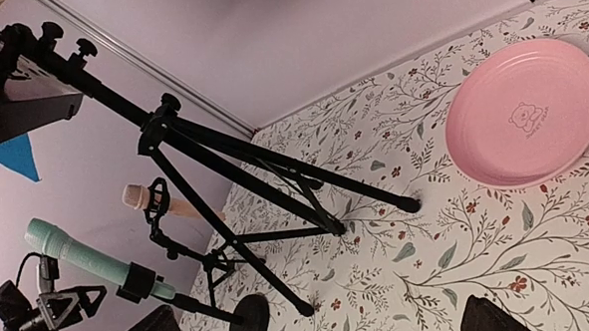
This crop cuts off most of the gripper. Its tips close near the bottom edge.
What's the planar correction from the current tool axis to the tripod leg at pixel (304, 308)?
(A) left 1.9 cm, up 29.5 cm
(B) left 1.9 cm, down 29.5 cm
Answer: B
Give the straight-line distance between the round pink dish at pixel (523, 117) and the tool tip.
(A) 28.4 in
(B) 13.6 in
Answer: B
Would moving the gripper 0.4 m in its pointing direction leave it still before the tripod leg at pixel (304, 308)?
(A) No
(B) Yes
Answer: A
